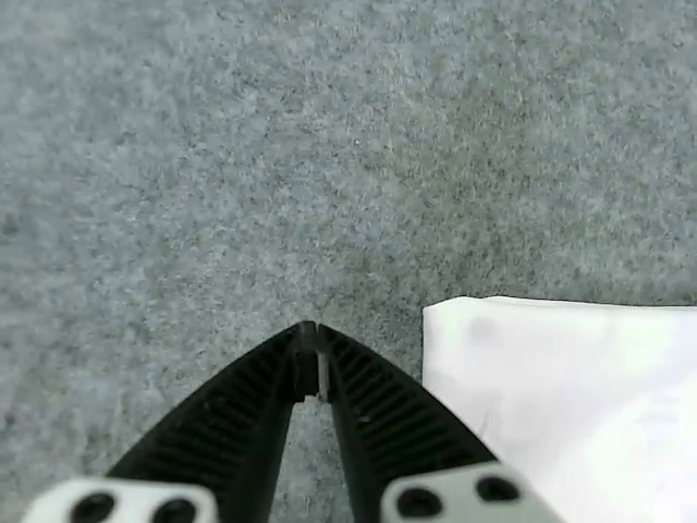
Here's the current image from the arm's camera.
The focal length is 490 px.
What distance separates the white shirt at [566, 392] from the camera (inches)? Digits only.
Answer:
7.0
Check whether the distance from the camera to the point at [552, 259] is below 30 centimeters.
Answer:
yes
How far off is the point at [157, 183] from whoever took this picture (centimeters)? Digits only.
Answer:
16.0
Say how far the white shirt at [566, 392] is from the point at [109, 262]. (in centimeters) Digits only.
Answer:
16.1
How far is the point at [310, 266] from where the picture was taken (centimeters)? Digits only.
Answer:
16.8
